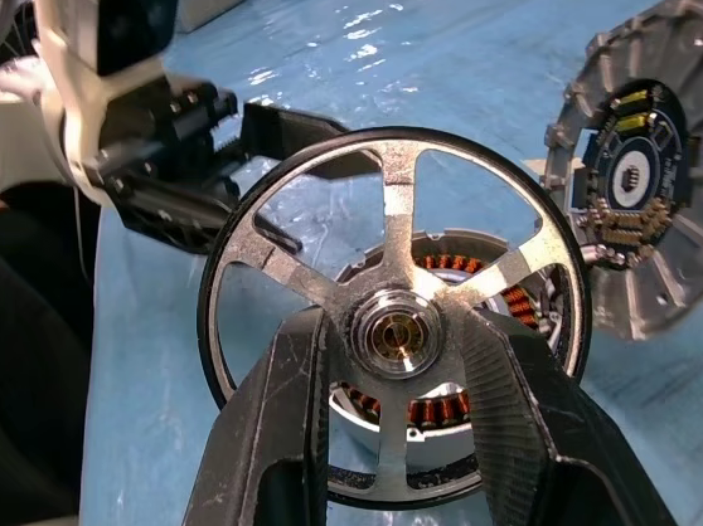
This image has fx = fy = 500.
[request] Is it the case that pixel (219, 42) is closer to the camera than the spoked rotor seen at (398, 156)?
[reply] no
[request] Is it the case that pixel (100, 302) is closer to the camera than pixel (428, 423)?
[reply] no
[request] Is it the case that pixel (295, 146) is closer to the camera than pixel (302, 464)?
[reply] no
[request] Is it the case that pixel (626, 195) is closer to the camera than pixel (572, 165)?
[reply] yes
